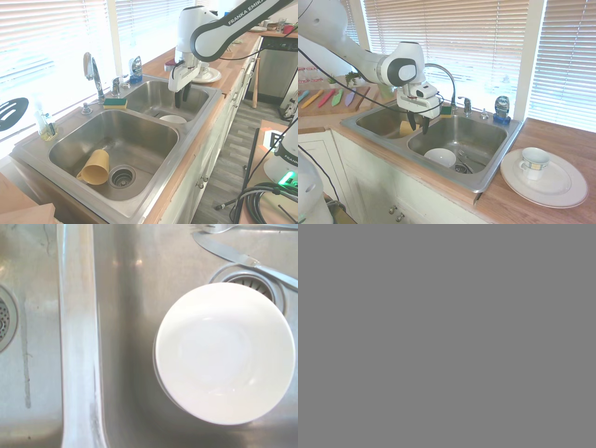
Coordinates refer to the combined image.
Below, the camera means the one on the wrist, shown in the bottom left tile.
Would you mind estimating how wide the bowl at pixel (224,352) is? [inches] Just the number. 6.1
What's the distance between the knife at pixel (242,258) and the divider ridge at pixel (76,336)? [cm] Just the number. 31.1
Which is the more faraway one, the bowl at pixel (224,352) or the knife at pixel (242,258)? knife
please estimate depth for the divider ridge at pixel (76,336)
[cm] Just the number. 21.9
